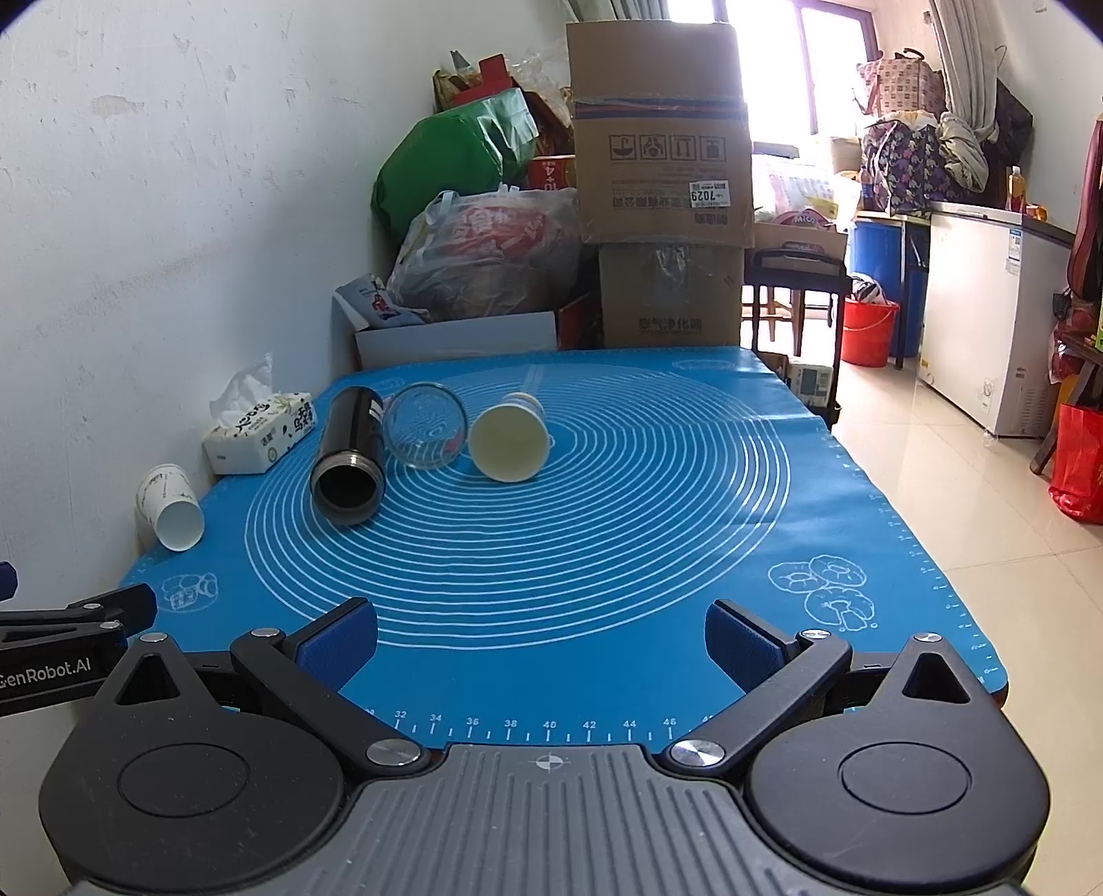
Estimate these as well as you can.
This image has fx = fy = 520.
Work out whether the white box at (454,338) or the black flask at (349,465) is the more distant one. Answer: white box
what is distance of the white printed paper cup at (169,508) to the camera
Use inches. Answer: 14.0
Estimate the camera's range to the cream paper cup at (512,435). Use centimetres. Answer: 41.8
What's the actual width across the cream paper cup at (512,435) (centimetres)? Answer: 7.0
